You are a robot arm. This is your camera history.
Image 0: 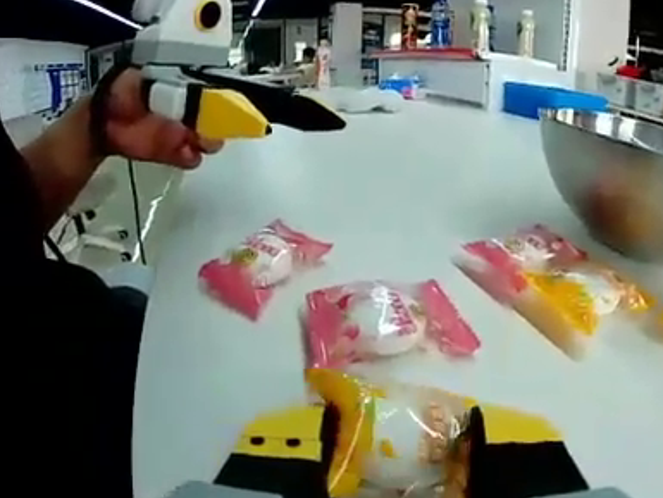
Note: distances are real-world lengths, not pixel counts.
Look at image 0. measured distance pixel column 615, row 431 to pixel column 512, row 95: 94.5 centimeters.
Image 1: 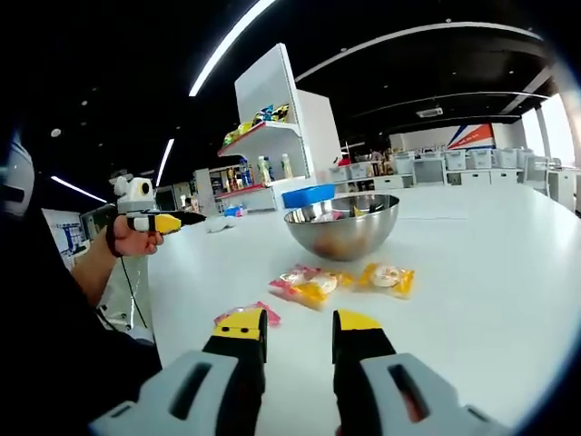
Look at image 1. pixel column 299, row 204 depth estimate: 102.7 centimeters.
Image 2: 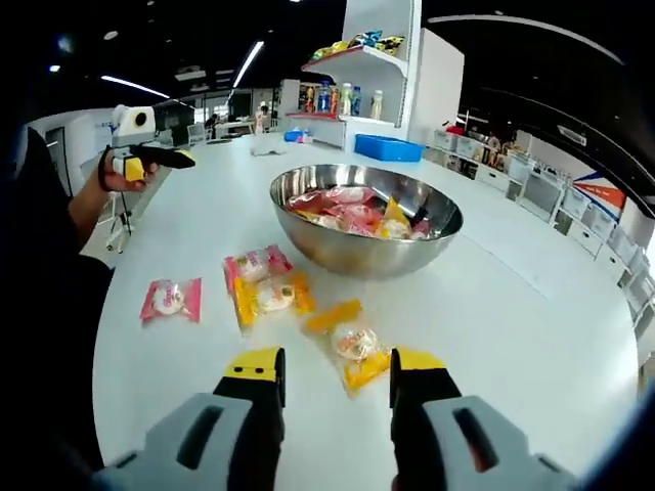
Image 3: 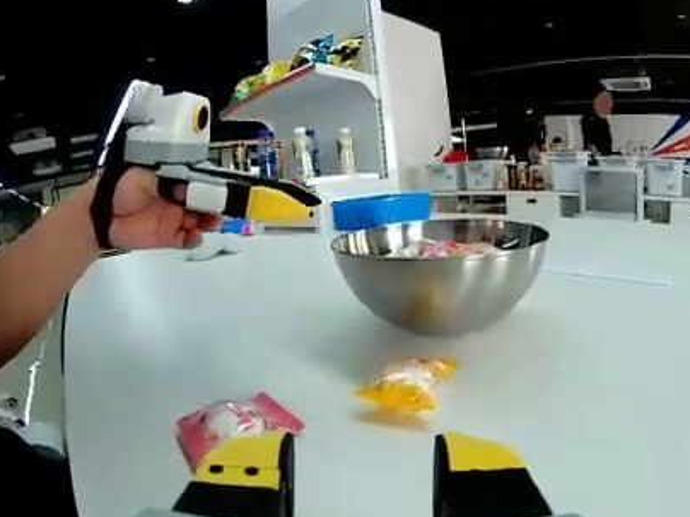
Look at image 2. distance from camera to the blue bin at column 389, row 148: 78.9 centimeters.
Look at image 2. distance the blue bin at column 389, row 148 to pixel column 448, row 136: 201.2 centimeters.
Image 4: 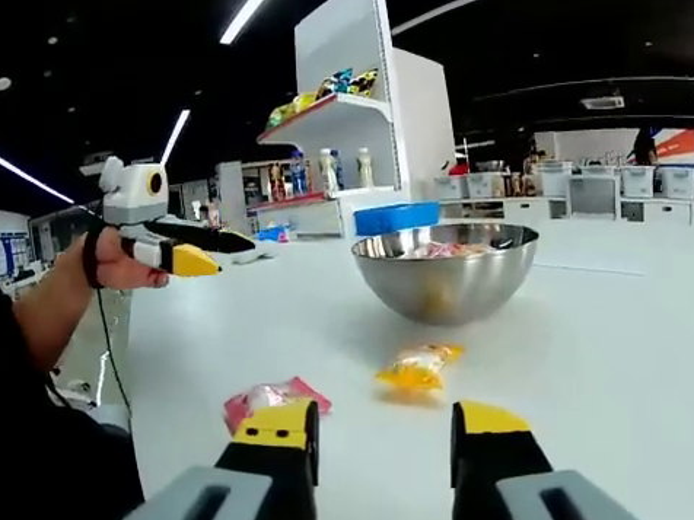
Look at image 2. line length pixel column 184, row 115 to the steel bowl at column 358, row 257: 720.7 centimeters.
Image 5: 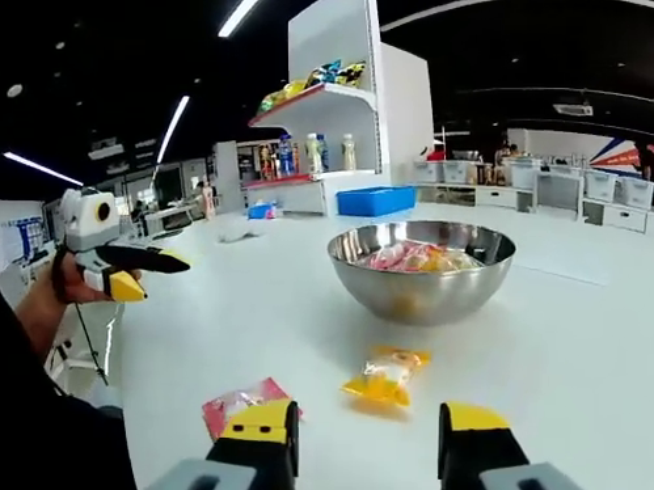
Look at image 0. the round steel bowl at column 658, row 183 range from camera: 12.5 centimeters.
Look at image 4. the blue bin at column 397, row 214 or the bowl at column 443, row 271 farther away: The blue bin.
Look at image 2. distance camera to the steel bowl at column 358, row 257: 15.1 centimeters.
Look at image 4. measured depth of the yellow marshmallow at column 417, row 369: 21.2 centimeters.
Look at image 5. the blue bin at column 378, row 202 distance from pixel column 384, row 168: 35.9 centimeters.
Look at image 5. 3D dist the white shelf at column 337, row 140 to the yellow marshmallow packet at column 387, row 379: 128.5 centimeters.
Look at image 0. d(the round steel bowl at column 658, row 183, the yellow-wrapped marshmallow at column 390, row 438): 17.4 centimeters.
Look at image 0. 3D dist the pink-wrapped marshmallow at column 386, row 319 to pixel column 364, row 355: 1.8 centimeters.
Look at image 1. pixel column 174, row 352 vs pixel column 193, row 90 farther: Pixel column 193, row 90.
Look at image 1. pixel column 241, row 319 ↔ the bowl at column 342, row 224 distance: 18.0 centimeters.
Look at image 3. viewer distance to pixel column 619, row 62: 368.9 centimeters.
